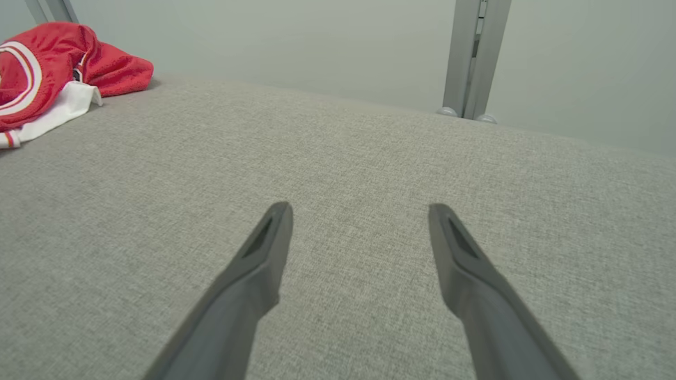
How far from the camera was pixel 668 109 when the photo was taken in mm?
464

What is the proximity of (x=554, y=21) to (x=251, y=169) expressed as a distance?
19.04 inches

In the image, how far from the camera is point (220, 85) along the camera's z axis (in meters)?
0.416

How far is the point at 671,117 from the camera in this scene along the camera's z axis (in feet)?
1.537

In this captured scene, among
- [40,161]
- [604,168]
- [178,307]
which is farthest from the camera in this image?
[40,161]

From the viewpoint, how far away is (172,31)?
784 millimetres

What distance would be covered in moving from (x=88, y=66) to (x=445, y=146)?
15.47 inches

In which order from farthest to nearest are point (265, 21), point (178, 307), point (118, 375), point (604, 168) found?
point (265, 21) > point (604, 168) > point (178, 307) > point (118, 375)

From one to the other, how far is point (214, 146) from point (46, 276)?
13.7 centimetres

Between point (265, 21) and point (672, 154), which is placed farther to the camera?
point (265, 21)

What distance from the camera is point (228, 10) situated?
689mm

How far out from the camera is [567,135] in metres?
0.550

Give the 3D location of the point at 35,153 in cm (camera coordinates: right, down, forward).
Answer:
(-25.9, -3.1, 29.4)

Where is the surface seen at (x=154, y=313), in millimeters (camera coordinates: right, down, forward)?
(-87, 59, 166)

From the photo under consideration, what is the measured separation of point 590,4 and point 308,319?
21.50 inches

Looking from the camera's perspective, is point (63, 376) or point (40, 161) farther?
point (40, 161)

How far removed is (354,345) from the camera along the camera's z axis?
14.7 centimetres

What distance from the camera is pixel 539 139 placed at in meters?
0.286

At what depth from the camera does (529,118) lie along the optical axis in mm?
560

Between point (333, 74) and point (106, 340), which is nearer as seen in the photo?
point (106, 340)

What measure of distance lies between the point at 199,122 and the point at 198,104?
0.168 ft

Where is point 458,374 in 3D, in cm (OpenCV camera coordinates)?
(4.8, 7.3, 13.5)

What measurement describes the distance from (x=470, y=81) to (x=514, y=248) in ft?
1.542
